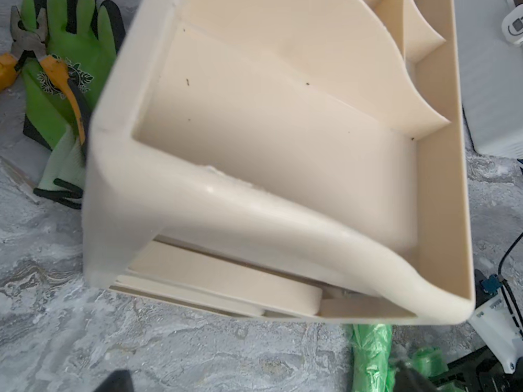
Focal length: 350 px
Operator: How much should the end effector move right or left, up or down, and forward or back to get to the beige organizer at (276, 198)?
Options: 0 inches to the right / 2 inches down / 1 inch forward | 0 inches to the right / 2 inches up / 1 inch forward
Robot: 0 inches to the right / 2 inches up / 1 inch forward
